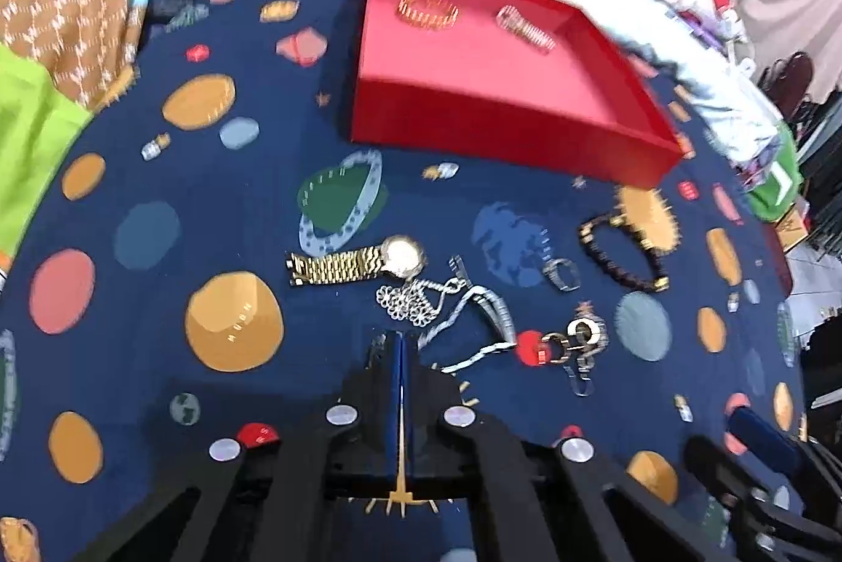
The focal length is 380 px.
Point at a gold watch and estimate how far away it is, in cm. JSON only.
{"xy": [399, 257], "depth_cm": 18.3}
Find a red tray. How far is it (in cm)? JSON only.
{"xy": [583, 132], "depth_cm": 20.8}
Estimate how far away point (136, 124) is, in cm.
20.1
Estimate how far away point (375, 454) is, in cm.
6.7
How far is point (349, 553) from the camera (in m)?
0.115
